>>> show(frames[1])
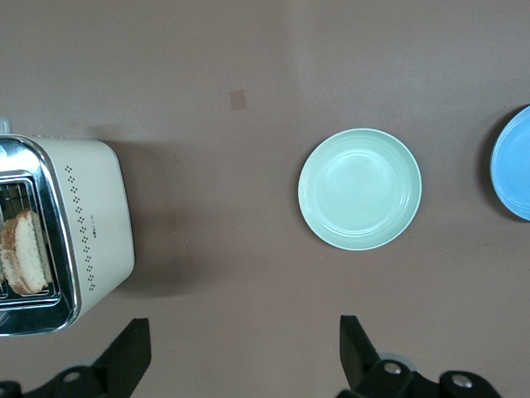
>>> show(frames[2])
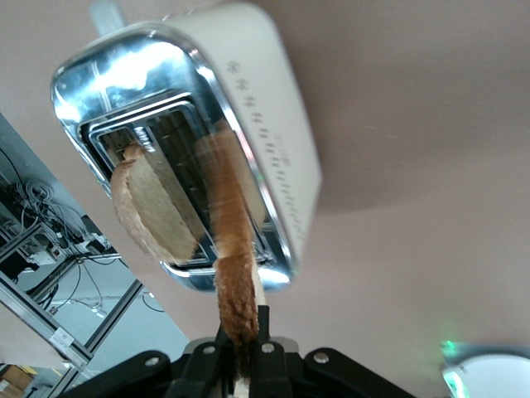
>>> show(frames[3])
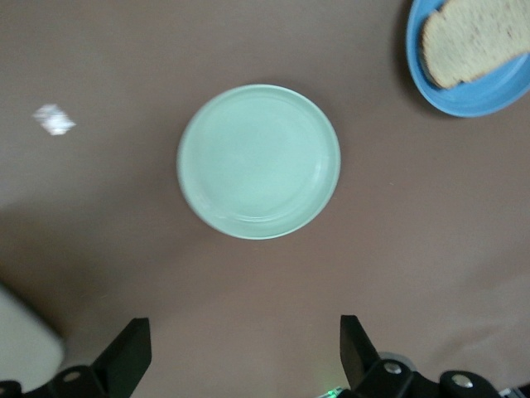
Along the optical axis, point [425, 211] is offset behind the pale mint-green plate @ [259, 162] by 0.070 metres.
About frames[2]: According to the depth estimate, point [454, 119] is 0.345 metres from the camera.
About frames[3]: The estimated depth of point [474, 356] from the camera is 0.638 metres.
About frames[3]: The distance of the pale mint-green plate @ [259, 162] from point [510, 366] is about 0.696 metres.
